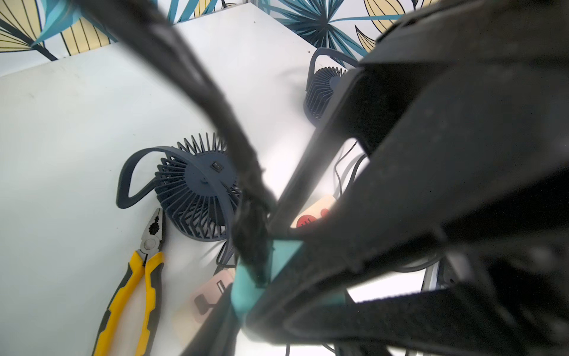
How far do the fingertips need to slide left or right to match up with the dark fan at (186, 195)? Left: 112mm
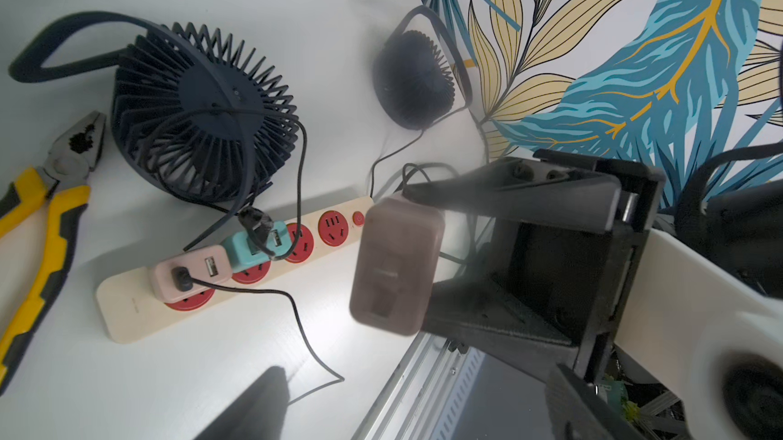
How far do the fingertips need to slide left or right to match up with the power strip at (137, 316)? Left: 192mm
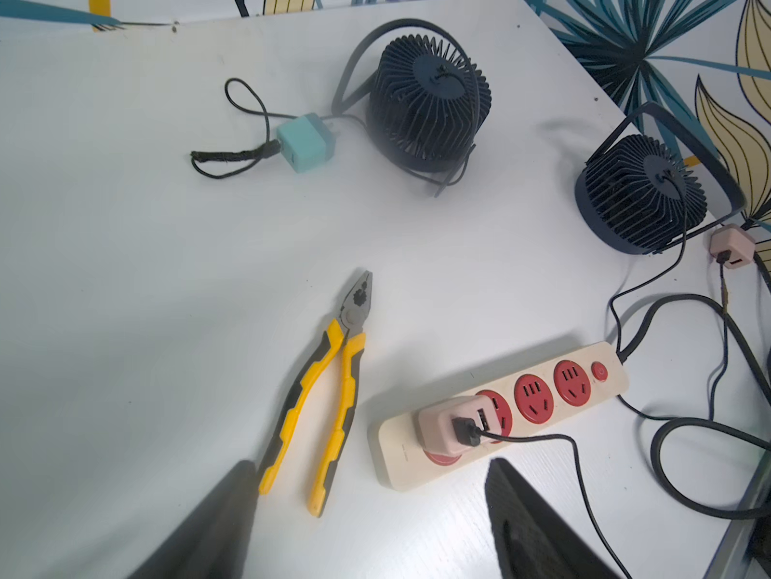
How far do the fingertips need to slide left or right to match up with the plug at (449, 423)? Right: 48mm
